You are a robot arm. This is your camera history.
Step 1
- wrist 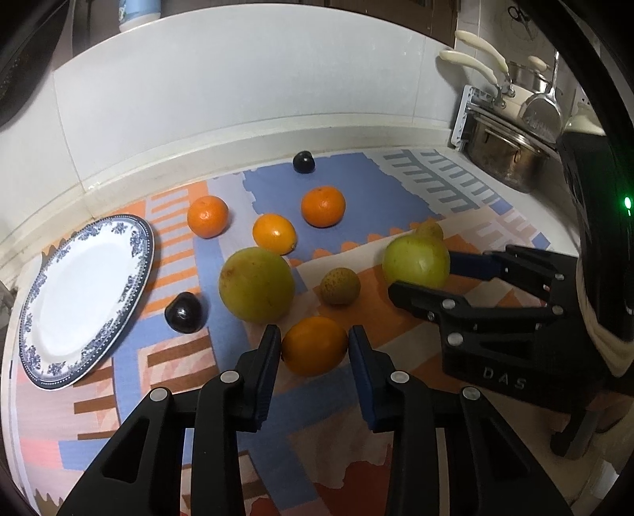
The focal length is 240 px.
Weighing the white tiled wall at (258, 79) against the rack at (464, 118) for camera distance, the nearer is the white tiled wall.
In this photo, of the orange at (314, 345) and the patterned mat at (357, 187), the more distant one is the patterned mat.
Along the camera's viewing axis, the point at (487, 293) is 18.1 centimeters out.
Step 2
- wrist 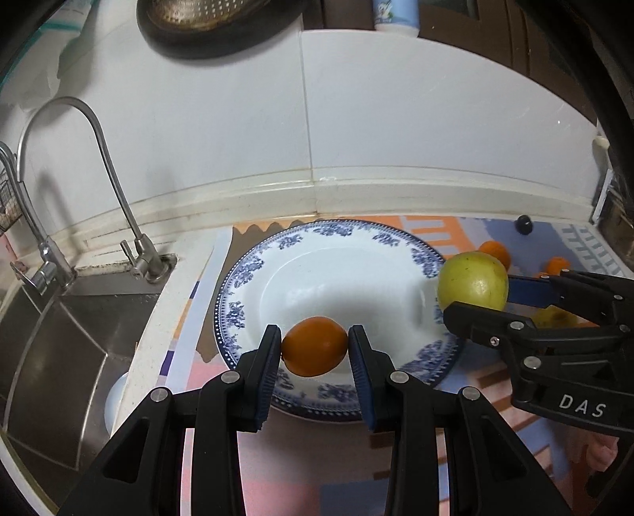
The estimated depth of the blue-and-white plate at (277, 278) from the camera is 22.9 centimeters.
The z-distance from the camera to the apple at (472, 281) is 11.2 centimeters.
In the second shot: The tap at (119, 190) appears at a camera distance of 19.6 centimeters.
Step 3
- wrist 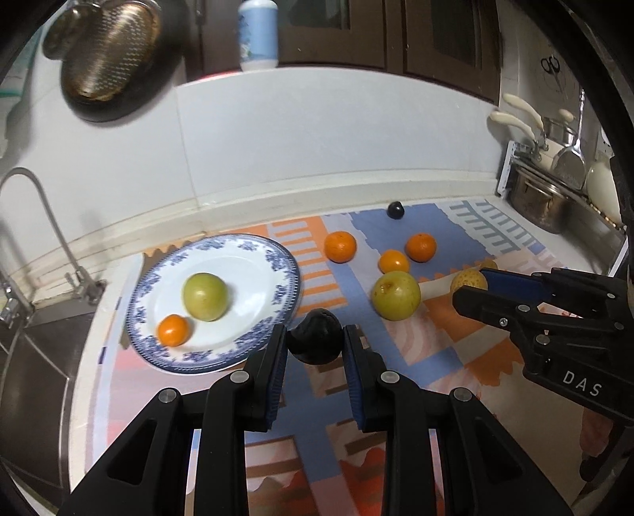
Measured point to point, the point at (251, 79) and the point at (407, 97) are 26.4 centimeters apart.
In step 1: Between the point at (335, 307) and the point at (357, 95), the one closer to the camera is the point at (335, 307).
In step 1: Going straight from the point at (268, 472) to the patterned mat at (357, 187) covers 29.1 centimeters.
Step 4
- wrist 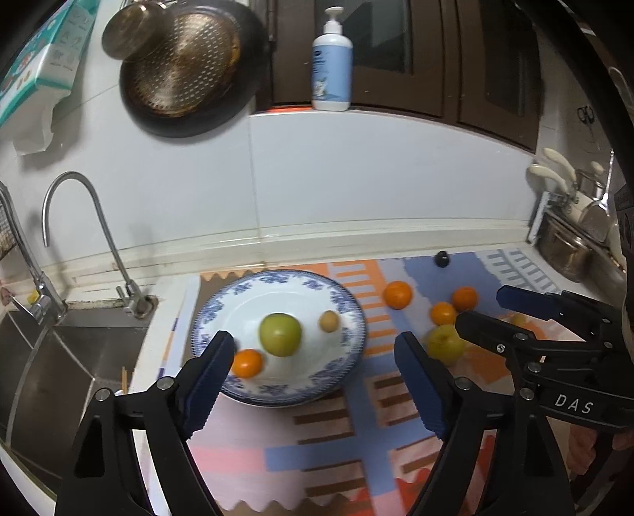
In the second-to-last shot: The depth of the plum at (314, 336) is 10.7 centimeters.
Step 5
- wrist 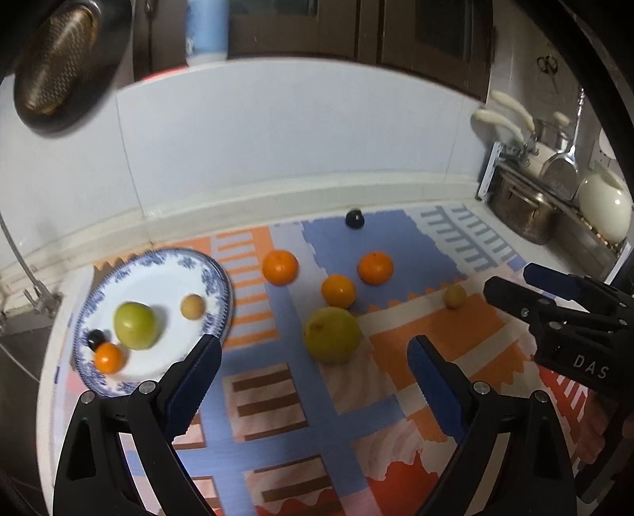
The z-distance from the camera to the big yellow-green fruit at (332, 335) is 18.1 centimeters.
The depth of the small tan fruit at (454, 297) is 24.4 centimeters.
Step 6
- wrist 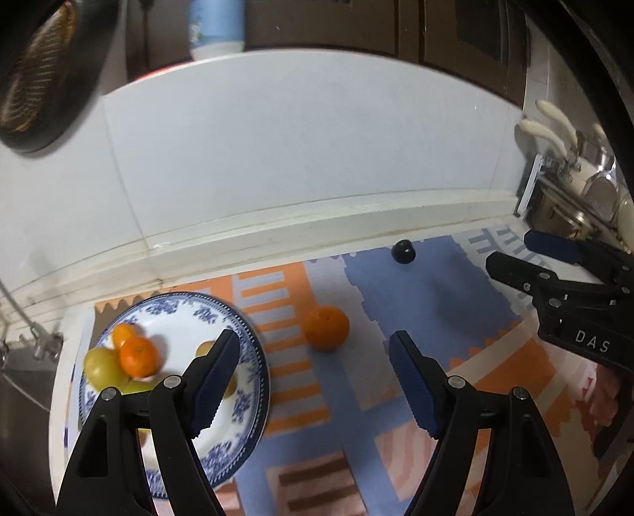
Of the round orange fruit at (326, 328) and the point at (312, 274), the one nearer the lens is the round orange fruit at (326, 328).
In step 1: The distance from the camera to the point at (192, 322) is 14.2 centimeters.
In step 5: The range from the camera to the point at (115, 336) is 19.8 centimeters.
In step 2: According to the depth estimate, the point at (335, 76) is 21.3 centimeters from the camera.
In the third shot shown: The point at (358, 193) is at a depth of 41.3 centimeters.
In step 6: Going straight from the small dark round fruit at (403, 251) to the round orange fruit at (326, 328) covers 15.1 centimeters.
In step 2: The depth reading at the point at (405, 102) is 23.1 centimeters.
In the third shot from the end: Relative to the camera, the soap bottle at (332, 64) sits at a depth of 25.9 centimeters.
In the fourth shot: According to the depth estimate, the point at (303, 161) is 34.0 centimeters from the camera.
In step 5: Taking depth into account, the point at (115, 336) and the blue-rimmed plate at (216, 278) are 14.4 centimeters apart.
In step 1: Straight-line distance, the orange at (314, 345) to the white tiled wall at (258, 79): 32.6 centimeters.
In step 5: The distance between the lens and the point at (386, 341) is 22.3 centimeters.
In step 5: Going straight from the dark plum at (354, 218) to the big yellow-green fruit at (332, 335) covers 21.3 centimeters.
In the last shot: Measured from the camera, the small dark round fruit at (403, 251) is 28.6 centimeters away.
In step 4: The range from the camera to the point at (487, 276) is 38.1 centimeters.
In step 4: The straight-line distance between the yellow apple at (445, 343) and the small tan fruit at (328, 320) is 13.8 centimeters.
